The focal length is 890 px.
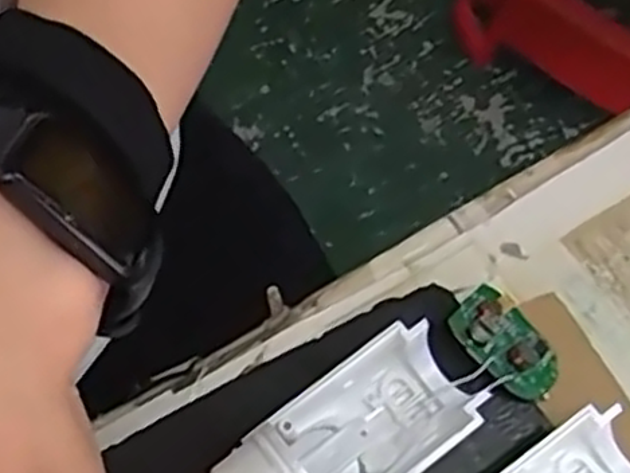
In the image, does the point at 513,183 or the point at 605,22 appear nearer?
the point at 513,183

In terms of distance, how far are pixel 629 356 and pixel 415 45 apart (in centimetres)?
93.7

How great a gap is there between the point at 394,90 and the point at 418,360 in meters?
0.921

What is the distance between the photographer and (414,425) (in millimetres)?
248

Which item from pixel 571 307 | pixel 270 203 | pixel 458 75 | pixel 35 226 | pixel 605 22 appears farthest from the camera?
pixel 458 75

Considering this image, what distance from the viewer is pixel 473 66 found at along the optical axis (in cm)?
113.5

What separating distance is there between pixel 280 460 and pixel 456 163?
91.5 centimetres

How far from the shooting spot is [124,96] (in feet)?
0.779

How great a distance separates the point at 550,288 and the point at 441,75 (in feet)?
2.940

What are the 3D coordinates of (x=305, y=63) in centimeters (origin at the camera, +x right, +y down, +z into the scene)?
(-1.3, -22.6, 115.6)

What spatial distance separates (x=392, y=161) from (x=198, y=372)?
847 millimetres

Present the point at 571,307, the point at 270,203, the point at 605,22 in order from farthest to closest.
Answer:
the point at 605,22 > the point at 270,203 > the point at 571,307

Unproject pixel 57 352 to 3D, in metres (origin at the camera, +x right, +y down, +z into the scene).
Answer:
(-0.061, 0.027, 0.207)

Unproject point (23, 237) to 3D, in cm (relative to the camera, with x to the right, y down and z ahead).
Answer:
(-6.8, 0.0, 20.6)

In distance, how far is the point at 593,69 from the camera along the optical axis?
3.221ft

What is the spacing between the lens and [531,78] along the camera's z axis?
1132mm

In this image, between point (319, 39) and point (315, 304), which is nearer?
point (315, 304)

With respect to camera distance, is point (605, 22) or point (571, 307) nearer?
point (571, 307)

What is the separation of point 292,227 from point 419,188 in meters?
0.609

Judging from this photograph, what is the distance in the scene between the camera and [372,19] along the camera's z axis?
1176mm

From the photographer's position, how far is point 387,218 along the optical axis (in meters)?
1.076

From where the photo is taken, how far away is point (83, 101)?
8.94 inches

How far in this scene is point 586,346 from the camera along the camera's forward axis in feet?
0.878
